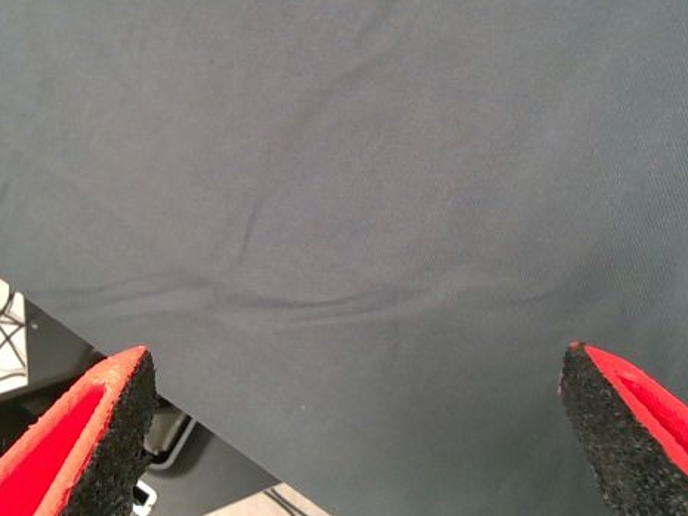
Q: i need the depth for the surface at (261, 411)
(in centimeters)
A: 25.8 cm from the camera.
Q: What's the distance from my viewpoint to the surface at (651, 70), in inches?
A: Somewhere near 8.1 in.
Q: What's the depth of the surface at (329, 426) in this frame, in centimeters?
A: It's about 25.4 cm away.
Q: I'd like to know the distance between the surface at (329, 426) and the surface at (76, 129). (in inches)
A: Approximately 6.9 in.
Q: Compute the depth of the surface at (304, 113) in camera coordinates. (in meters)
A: I'd estimate 0.230 m.
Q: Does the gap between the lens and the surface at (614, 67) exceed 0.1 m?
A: yes
